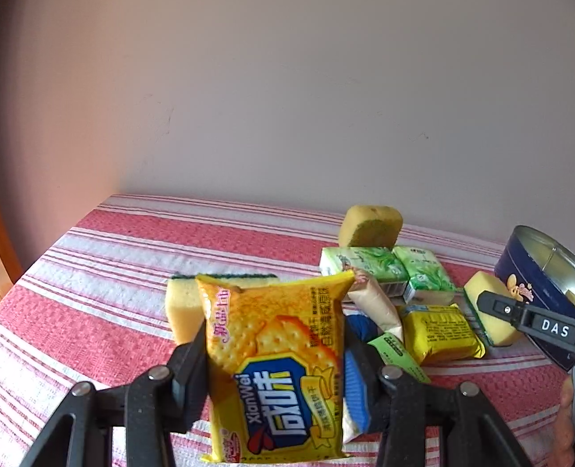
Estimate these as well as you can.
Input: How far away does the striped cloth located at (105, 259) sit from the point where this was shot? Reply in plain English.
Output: The striped cloth located at (105, 259) sits 0.232 m from the camera.
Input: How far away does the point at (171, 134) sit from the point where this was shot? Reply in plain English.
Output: The point at (171, 134) sits 0.344 m from the camera.
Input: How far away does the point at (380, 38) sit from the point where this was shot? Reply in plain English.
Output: The point at (380, 38) sits 0.272 m from the camera.
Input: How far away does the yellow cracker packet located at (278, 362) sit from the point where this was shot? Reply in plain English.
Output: The yellow cracker packet located at (278, 362) sits 0.084 m from the camera.
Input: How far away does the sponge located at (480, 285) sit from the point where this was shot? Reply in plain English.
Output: The sponge located at (480, 285) sits 0.212 m from the camera.
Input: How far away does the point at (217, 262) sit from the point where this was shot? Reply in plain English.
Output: The point at (217, 262) sits 0.255 m from the camera.
